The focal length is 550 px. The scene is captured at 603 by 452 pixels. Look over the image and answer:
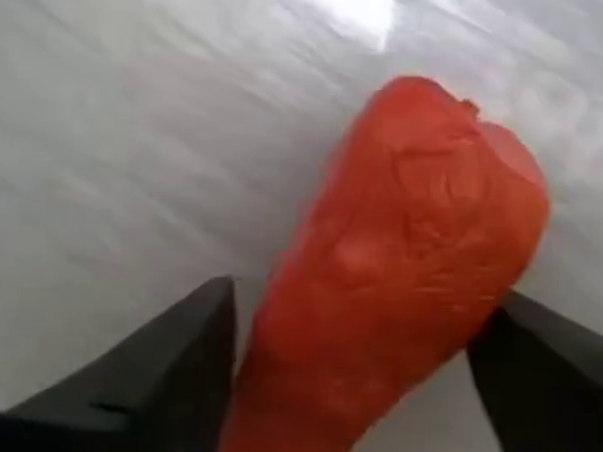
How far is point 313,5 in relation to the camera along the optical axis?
120mm

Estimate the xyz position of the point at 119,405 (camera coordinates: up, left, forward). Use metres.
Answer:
(-0.020, 0.020, 0.060)

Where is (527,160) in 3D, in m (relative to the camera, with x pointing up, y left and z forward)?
(0.010, -0.035, 0.084)

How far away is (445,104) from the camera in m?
0.08

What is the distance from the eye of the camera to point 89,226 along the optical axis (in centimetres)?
13.3

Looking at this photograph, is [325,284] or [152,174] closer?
[325,284]

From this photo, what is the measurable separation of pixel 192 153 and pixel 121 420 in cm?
8.0

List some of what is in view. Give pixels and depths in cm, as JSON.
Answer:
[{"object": "orange-red carrot", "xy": [384, 291], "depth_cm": 8.3}]

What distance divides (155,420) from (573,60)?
0.11m

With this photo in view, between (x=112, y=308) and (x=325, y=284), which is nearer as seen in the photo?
(x=325, y=284)

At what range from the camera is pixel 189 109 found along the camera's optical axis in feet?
0.41

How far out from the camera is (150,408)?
0.06m

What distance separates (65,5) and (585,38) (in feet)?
0.38

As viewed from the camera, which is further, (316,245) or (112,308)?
(112,308)

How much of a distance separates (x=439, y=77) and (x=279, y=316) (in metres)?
0.07

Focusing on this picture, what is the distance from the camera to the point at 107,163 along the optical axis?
0.13 m

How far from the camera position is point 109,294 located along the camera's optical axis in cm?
13.5

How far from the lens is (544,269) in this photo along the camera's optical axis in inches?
4.93
